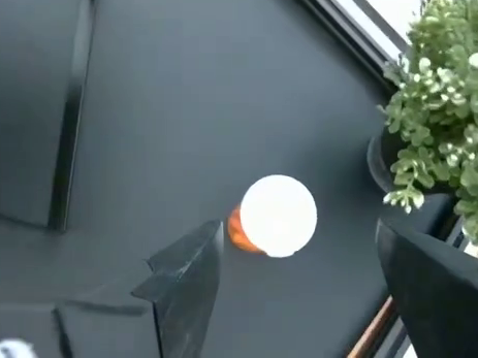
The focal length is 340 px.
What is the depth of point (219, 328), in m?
0.228
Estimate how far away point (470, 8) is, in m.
0.160
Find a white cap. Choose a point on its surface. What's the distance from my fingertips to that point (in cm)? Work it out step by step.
Where the fingertips would meet: pixel (299, 231), depth ≈ 10.9 cm
White cap: pixel (278, 206), depth ≈ 18.9 cm
Forward = object depth − fingertip depth = 18.9 − 10.9 = 8.0 cm
Right of the fingertips ≈ -0.4 cm
Down from the fingertips ≈ 0.0 cm
Total distance = √(forward² + right² + down²) = √(8.0² + (-0.4)² + 0.0²) = 8.0 cm
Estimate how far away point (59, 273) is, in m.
0.210
